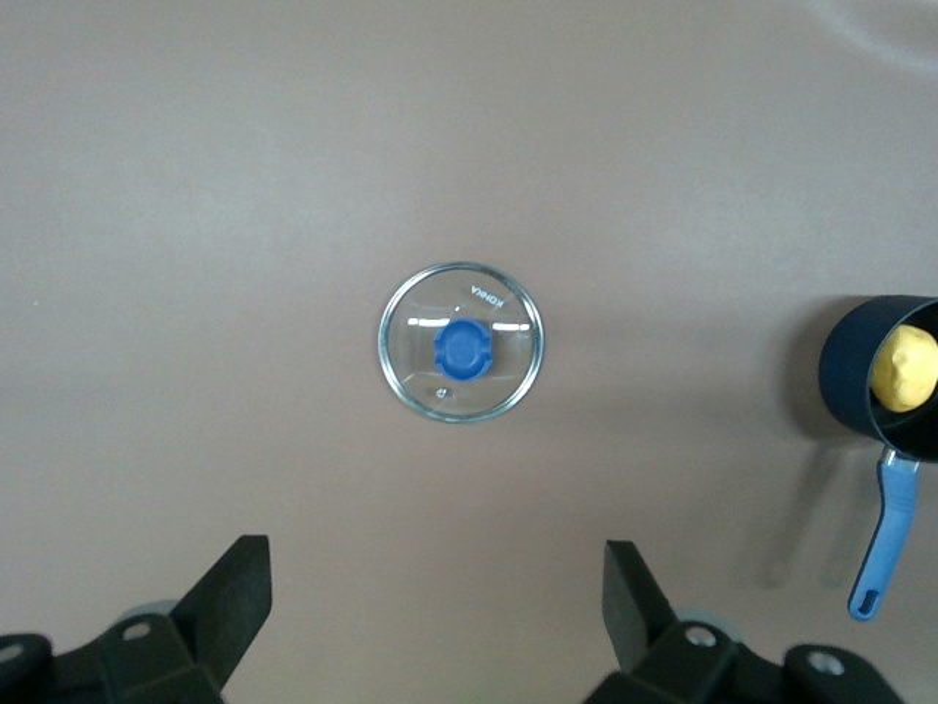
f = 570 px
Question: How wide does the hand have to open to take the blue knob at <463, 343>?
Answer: about 5.4 centimeters

